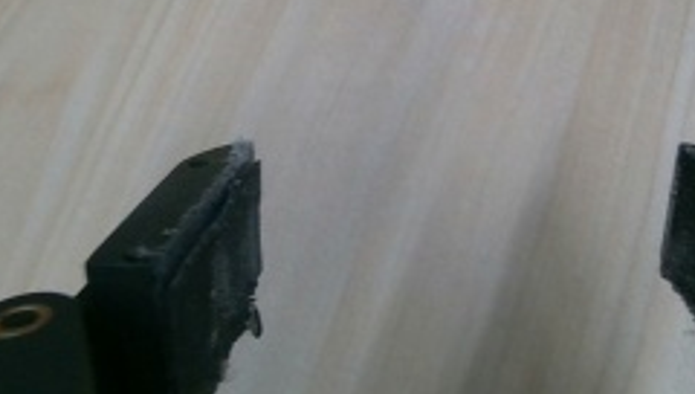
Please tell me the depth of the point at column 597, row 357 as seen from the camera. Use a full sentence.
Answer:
Measured from the camera, the point at column 597, row 357 is 5.4 inches away.
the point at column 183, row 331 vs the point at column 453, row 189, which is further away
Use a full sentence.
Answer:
Between the point at column 453, row 189 and the point at column 183, row 331, the one that lies farther from the camera is the point at column 453, row 189.
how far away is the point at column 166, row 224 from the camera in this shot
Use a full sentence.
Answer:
The z-distance from the camera to the point at column 166, row 224 is 3.0 inches.
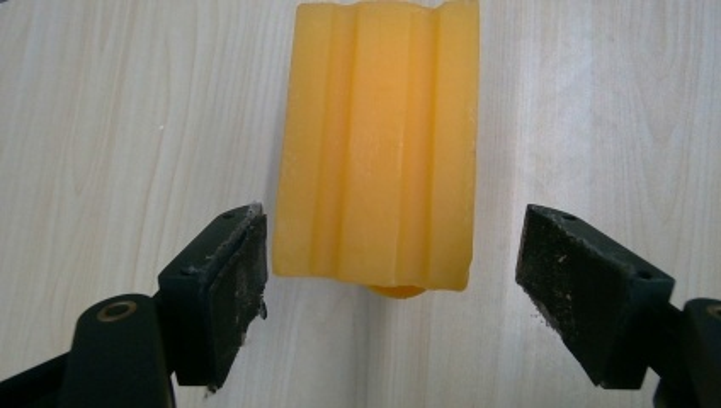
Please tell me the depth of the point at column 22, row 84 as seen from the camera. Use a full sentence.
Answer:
Measured from the camera, the point at column 22, row 84 is 10.2 inches away.
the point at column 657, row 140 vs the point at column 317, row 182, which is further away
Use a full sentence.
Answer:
Between the point at column 317, row 182 and the point at column 657, row 140, the one that lies farther from the camera is the point at column 657, row 140.
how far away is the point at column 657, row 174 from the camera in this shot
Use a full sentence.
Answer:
The z-distance from the camera to the point at column 657, row 174 is 7.9 inches.
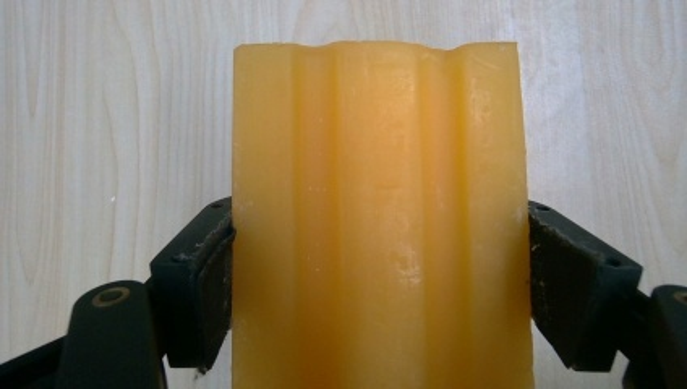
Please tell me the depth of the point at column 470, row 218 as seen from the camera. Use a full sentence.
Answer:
Measured from the camera, the point at column 470, row 218 is 3.1 inches away.
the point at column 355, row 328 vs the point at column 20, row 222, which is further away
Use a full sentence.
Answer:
Between the point at column 20, row 222 and the point at column 355, row 328, the one that lies farther from the camera is the point at column 20, row 222.
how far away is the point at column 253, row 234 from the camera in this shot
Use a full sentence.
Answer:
The z-distance from the camera to the point at column 253, row 234 is 3.2 inches.
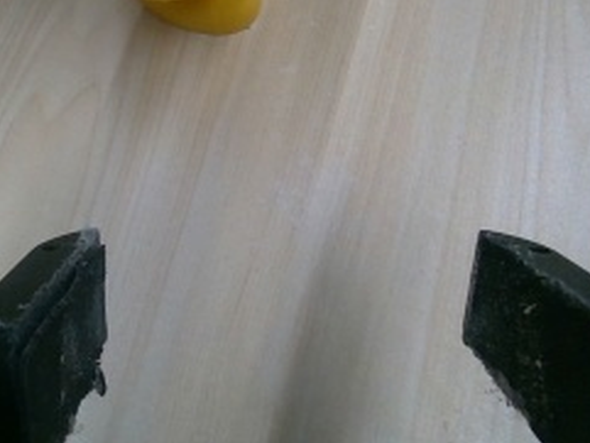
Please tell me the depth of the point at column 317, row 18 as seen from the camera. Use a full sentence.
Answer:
Measured from the camera, the point at column 317, row 18 is 7.7 inches away.
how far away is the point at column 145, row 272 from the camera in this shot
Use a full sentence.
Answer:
The z-distance from the camera to the point at column 145, row 272 is 6.7 inches.
